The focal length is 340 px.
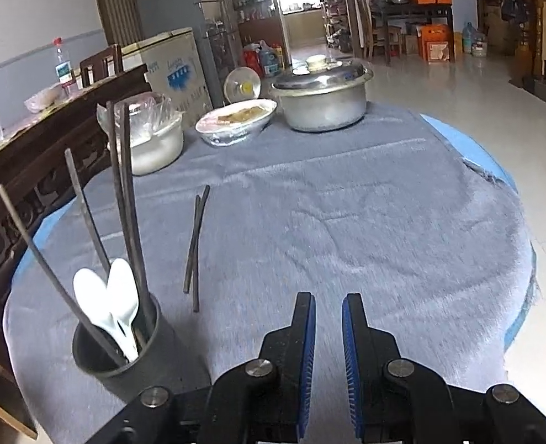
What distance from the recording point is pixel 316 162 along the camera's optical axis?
55.9 centimetres

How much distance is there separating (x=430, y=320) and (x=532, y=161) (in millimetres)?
1715

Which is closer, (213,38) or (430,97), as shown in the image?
(430,97)

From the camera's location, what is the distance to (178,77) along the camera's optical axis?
2.188 m

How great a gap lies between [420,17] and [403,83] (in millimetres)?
1481

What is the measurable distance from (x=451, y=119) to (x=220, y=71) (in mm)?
2132

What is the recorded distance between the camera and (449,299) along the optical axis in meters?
0.282

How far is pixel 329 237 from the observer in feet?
1.303

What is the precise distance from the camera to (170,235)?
48.1 cm

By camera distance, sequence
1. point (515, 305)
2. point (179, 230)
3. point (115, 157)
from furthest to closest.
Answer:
1. point (179, 230)
2. point (515, 305)
3. point (115, 157)

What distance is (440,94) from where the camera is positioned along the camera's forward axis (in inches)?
95.37

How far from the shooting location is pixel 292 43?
15.381 feet

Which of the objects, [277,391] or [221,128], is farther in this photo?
[221,128]

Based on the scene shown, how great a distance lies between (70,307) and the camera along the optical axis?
22.6cm

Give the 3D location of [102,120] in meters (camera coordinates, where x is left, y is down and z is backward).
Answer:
(0.381, -0.216, -0.655)

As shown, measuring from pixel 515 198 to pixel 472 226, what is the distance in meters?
0.091

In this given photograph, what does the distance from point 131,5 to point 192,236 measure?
3.109 meters

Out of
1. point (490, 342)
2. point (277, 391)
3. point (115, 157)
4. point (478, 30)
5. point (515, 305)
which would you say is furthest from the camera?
point (478, 30)

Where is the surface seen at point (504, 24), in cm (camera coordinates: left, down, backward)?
(-294.9, -264.4, -312.1)

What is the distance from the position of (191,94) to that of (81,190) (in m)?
2.428

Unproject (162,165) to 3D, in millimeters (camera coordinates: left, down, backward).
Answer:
(239, -118, -696)

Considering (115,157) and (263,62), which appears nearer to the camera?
(115,157)

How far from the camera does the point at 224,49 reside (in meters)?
3.216
